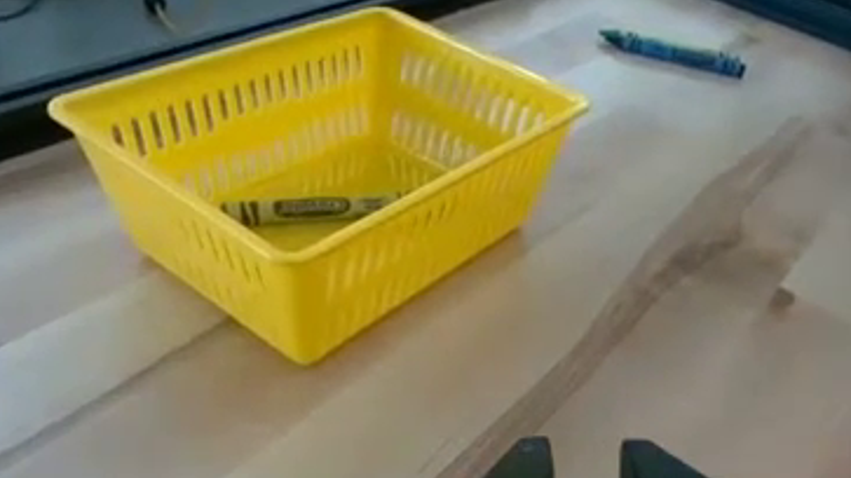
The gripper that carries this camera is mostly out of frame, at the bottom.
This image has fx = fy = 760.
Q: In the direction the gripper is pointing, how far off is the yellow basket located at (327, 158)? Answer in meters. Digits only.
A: 0.239
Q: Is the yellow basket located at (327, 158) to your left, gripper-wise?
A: Yes.
